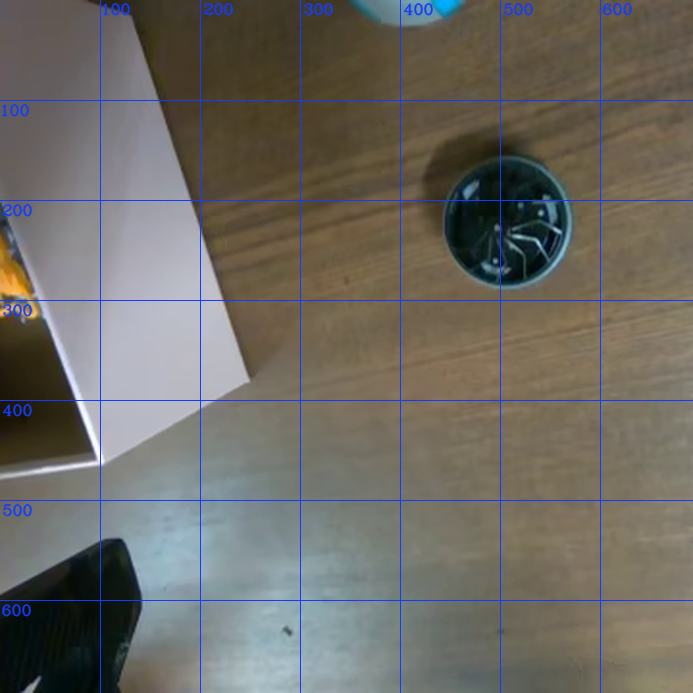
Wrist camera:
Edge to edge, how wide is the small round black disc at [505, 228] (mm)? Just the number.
52
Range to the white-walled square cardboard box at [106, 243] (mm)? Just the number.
272
